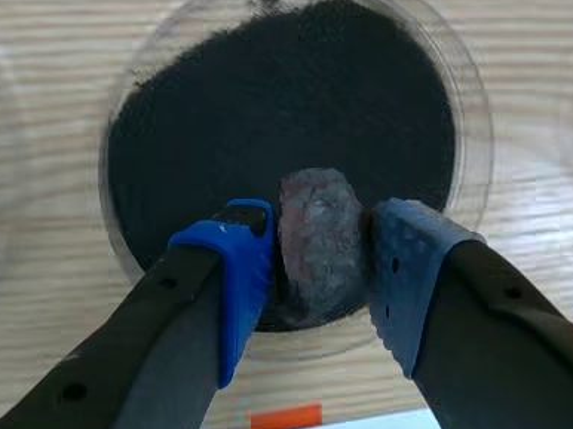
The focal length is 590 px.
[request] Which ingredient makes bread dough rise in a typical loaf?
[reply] Yeast
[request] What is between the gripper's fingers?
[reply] A rough, greyish stone-like lump
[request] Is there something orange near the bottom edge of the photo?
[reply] Yes, there is a small orange strip near the bottom edge.
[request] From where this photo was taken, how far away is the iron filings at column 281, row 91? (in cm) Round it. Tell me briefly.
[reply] Close to 14 cm.
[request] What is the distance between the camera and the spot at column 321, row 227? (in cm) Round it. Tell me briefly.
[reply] Roughly 14 cm from the viewpoint.
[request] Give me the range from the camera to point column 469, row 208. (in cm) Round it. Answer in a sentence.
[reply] I'd estimate 16 cm.
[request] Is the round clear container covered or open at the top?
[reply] It is open at the top.
